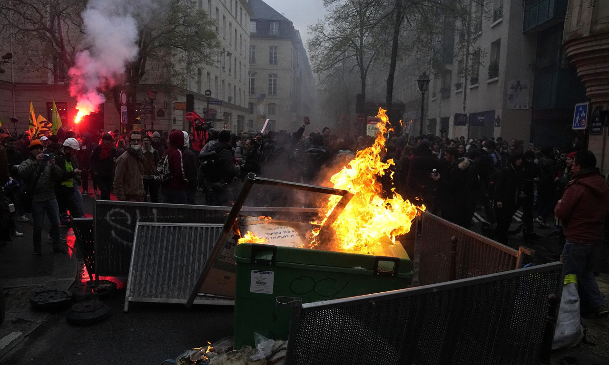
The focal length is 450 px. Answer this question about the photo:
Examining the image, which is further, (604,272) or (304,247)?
(604,272)

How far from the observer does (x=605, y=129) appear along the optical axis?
1127 cm

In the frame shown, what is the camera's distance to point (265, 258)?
3.43m

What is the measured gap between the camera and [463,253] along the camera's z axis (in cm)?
459

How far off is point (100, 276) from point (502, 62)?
2105cm

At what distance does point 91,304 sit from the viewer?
482 centimetres

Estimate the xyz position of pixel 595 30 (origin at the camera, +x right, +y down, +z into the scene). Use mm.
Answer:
(6855, -3576, 10477)

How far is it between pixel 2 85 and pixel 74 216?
28.3 metres

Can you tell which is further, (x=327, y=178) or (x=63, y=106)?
(x=63, y=106)

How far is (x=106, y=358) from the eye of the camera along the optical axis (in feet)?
12.9

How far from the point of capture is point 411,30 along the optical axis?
22.3m

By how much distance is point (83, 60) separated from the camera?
875 inches

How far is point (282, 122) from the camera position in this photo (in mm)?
67750

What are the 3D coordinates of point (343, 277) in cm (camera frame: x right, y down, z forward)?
(30, 74, 345)

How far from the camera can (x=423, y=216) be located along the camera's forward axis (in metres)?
5.70

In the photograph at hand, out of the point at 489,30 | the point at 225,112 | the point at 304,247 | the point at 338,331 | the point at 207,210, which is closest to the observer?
the point at 338,331

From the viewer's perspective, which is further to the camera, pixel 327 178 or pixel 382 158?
pixel 382 158

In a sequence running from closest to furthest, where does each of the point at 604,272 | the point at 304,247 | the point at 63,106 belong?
the point at 304,247
the point at 604,272
the point at 63,106

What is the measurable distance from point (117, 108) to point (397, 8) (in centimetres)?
1727

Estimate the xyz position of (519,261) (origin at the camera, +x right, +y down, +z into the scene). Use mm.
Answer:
(1766, 650, 3652)

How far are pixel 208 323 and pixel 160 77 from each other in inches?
979

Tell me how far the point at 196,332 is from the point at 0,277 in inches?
125

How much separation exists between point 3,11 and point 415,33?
23.0m
